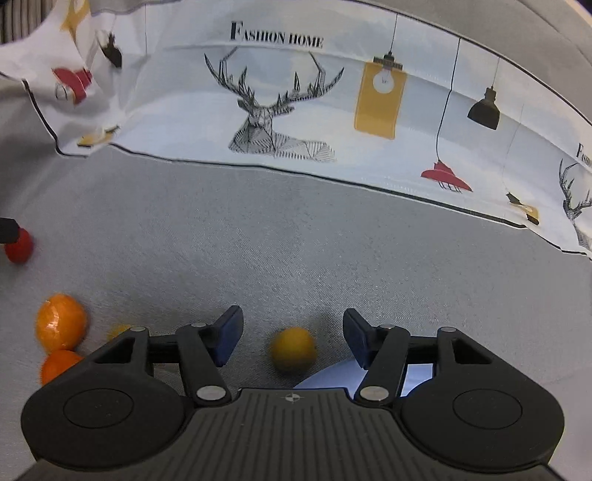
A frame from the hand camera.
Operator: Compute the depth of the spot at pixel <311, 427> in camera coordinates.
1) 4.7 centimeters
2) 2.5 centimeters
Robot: 1
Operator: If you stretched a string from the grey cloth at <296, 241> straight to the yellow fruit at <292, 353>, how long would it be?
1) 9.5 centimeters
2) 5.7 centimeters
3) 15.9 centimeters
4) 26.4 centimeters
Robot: 1
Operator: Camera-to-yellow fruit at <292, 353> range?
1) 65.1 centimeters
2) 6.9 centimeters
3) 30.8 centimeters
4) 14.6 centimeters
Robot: 4
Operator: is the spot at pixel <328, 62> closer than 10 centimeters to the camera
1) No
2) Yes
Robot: 1
